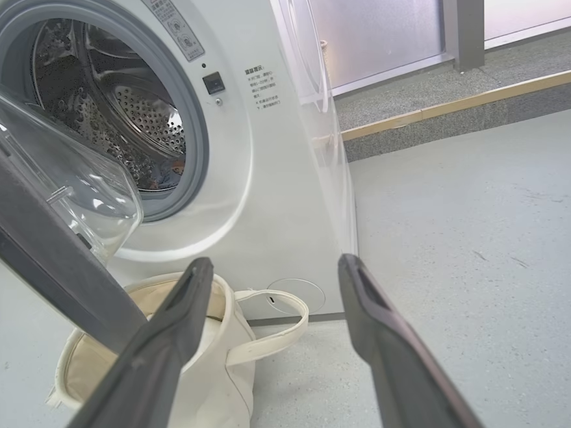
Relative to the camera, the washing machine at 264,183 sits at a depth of 453 millimeters.
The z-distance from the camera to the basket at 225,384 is 429 millimeters.
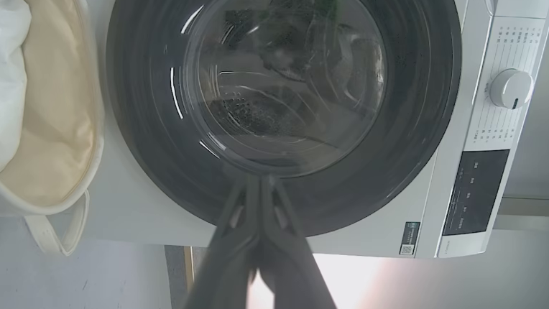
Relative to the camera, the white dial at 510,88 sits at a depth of 458 millimeters.
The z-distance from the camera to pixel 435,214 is 555 millimeters.
